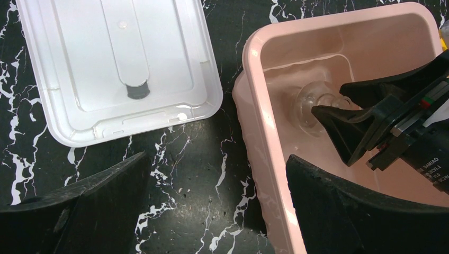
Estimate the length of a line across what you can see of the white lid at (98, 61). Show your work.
Actual size ≈ 22.2 cm
Edges: (35, 76), (209, 36)
Size in the image = √((209 - 35)² + (76 - 36)²) = 179 px
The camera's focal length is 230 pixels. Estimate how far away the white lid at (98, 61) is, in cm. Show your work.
Depth = focal length × actual size / size in the image = 230 × 22.2 / 179 = 28.5 cm
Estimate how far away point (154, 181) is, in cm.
30.8
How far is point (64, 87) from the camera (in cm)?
28.2
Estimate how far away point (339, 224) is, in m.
0.082
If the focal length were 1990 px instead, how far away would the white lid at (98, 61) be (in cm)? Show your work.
Depth = focal length × actual size / size in the image = 1990 × 22.2 / 179 = 246.8 cm
